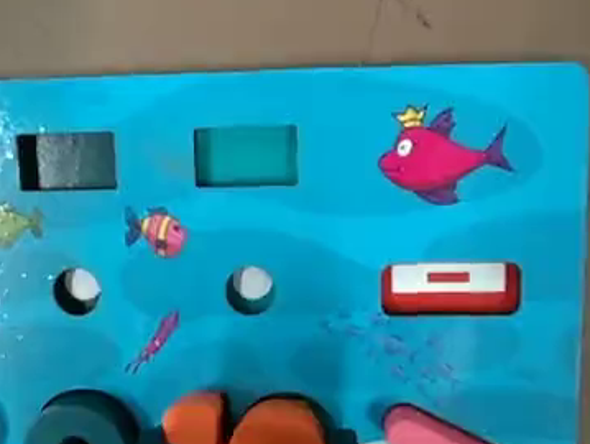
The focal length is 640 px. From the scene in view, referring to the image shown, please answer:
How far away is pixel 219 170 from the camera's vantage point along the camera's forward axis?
0.154 meters

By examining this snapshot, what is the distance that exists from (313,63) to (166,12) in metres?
0.037

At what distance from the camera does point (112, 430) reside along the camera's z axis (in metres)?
0.156

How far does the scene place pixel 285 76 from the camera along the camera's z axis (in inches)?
5.88

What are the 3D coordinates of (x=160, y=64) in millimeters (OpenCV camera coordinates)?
(-33, -38, 155)

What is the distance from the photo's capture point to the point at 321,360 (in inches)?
6.15

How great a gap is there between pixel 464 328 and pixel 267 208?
5.6 centimetres

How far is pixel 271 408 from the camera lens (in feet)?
0.492

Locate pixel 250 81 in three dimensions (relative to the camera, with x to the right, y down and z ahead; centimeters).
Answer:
(-1.0, -3.3, 15.0)

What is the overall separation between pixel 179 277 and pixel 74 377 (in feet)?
0.127

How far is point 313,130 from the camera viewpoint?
0.493 feet

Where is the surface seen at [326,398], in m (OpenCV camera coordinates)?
(0.008, 0.044, 0.157)

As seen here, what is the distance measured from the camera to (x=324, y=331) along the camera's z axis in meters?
0.155

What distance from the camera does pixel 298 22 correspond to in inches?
6.00

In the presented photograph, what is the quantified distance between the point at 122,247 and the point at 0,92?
0.156ft

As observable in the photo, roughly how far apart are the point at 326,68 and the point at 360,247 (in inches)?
1.69

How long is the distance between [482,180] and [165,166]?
0.075 meters

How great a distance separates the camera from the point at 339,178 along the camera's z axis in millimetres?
151
